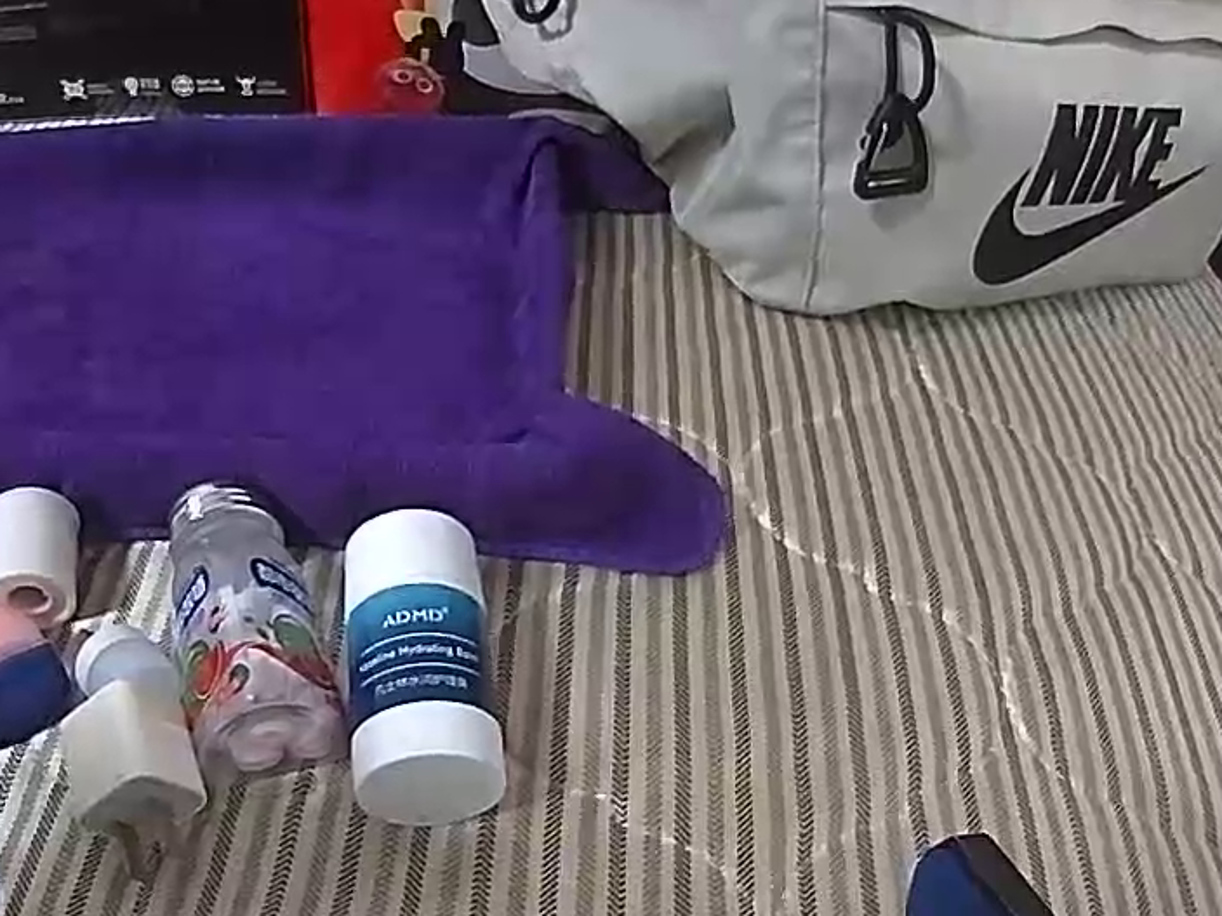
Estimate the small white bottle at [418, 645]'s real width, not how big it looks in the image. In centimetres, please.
I'd estimate 3.4 cm.
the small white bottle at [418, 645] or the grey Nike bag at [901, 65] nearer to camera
The small white bottle is closest.
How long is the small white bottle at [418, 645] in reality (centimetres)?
Around 8.0 cm long.
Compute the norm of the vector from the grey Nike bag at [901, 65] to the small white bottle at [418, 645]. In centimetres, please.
About 25.1 cm.
